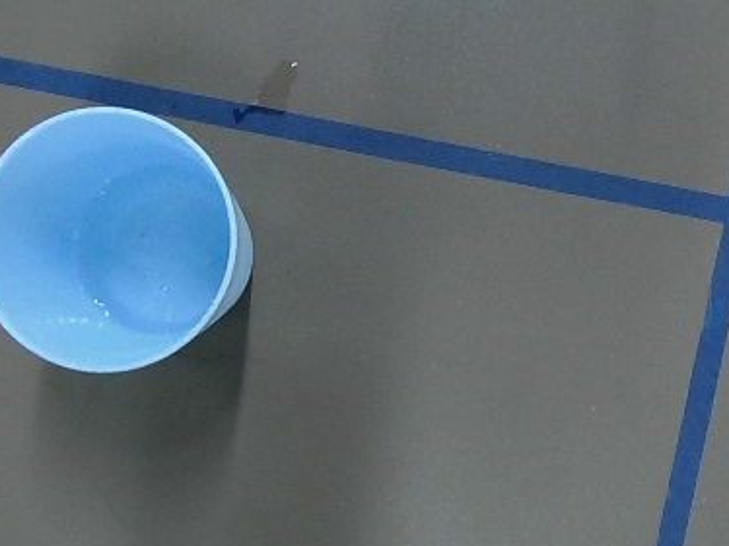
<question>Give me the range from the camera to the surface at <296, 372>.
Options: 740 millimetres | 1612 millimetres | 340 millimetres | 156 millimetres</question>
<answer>340 millimetres</answer>
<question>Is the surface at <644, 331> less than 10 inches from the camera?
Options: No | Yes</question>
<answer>No</answer>
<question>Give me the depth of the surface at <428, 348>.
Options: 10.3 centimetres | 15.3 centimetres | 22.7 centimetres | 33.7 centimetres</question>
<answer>33.7 centimetres</answer>
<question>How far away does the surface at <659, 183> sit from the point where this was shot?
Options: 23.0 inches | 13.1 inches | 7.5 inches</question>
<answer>13.1 inches</answer>
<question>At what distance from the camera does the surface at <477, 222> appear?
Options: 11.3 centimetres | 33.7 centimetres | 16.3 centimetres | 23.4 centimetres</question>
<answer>33.7 centimetres</answer>
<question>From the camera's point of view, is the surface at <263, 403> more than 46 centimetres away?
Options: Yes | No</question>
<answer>No</answer>
